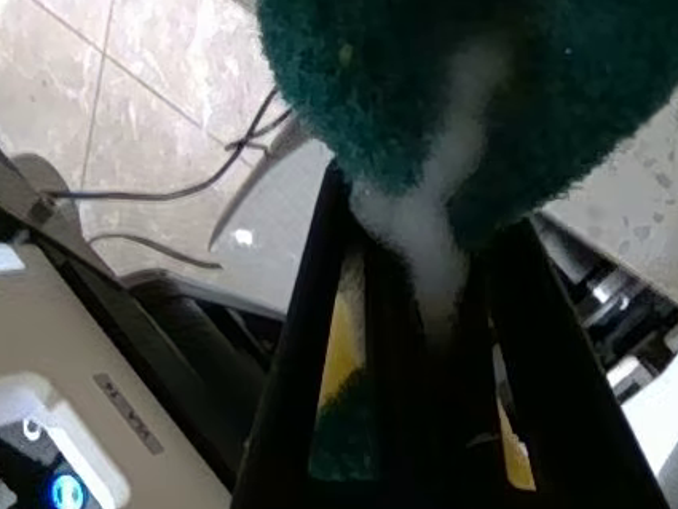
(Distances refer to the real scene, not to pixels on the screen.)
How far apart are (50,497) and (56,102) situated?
139.6 cm

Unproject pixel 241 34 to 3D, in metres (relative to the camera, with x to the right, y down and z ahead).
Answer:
(-0.142, -0.318, 1.470)

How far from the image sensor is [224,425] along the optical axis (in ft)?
1.497

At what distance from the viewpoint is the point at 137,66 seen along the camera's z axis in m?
1.610

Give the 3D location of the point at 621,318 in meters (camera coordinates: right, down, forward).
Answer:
(0.280, 0.063, 1.036)

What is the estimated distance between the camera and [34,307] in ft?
1.369

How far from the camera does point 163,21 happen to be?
1.553m

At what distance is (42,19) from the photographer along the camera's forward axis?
5.612 ft

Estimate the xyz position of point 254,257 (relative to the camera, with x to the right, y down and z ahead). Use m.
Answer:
(-0.103, 0.003, 1.225)

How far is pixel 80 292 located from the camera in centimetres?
45.0

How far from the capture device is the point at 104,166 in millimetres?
1727

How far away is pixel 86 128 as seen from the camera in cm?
172.7

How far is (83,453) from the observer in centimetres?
38.5

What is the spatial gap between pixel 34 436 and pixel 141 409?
0.217ft
